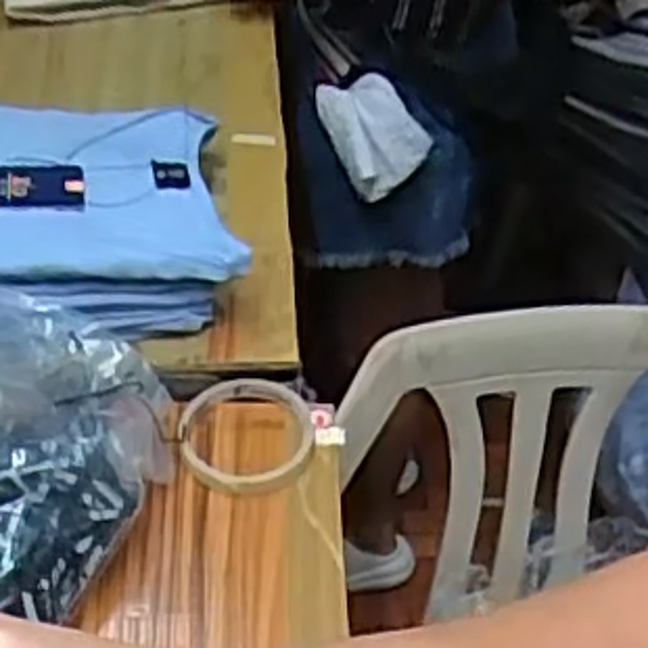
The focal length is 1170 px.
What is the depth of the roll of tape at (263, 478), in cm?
72.7
